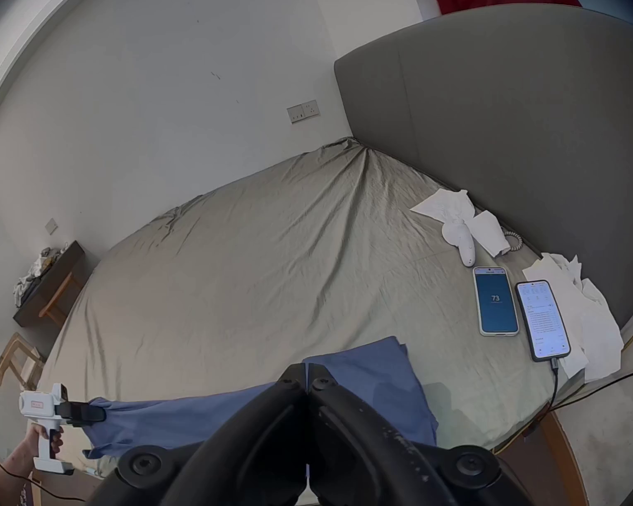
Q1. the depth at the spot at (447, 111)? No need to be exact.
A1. 47 cm

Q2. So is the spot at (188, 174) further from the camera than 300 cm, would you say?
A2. Nope

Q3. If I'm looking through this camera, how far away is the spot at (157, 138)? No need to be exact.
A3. 110 cm

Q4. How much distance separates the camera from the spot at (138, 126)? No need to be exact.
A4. 101 cm

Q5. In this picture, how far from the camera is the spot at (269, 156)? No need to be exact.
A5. 134 cm

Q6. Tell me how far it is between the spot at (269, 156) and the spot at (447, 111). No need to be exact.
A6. 109 cm

